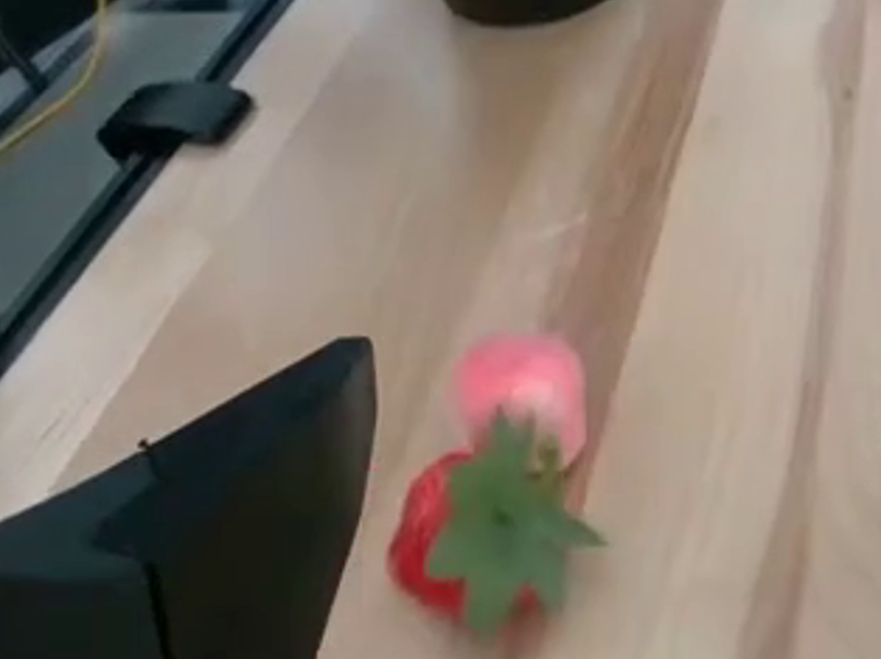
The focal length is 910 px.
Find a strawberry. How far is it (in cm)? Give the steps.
Position in the image: (489, 534)
Edges: (410, 596), (562, 486)
Size in pixels = √((562 − 410)² + (596 − 486)²) = 188 px
Actual size ≈ 3.7 cm
Distance = focal length × actual size ÷ size in pixels = 910 × 3.7 ÷ 188 = 17.9 cm
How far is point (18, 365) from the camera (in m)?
0.27
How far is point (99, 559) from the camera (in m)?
0.06
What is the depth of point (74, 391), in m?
0.25
